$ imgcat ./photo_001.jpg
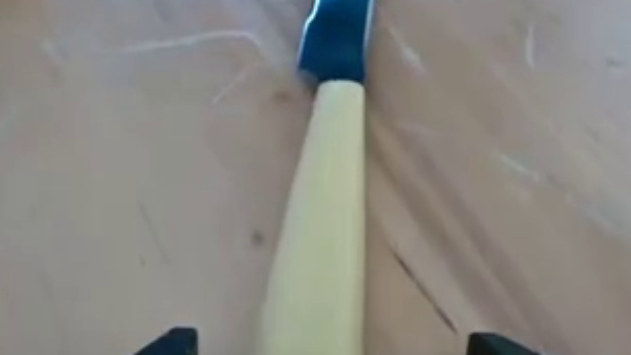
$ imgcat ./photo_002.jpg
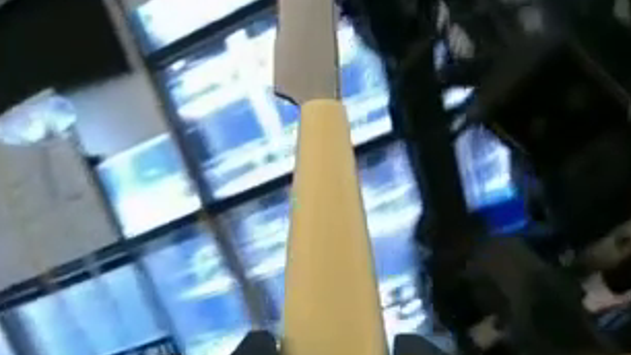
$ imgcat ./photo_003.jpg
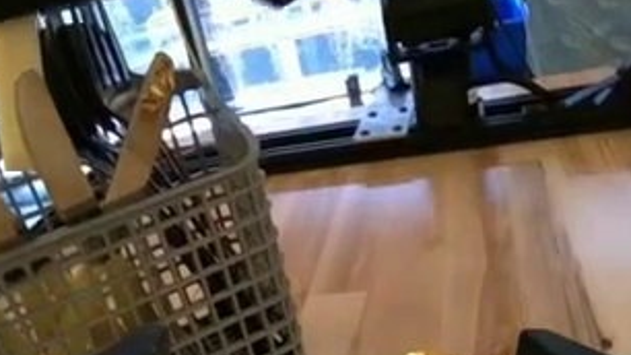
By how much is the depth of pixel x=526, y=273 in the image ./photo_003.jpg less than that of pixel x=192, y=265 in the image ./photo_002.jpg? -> 304.4 cm
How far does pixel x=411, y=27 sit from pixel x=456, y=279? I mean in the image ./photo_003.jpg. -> 24.1 cm
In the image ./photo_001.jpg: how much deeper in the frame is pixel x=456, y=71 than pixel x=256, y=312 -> 4.0 cm
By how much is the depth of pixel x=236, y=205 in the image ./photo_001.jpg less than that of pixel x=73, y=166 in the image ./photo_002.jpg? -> 321.7 cm
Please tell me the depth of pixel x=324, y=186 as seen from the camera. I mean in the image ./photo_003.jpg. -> 60.3 cm
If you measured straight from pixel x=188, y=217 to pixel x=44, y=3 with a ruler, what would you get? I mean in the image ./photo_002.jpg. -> 125.8 cm
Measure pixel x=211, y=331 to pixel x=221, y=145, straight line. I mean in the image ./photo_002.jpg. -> 98.6 cm
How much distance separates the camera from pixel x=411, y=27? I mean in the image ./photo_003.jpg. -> 57.0 cm
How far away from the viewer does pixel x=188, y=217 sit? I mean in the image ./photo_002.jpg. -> 341.1 cm
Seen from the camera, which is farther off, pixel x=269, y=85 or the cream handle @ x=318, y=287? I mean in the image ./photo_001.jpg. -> Pixel x=269, y=85
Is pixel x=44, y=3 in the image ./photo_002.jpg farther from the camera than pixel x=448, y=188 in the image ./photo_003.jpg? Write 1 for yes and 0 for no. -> 1
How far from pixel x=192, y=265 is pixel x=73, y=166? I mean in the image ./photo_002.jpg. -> 78.9 cm
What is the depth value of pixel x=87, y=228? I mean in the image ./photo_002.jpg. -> 338.0 cm
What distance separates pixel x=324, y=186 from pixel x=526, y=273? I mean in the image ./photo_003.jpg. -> 23.3 cm
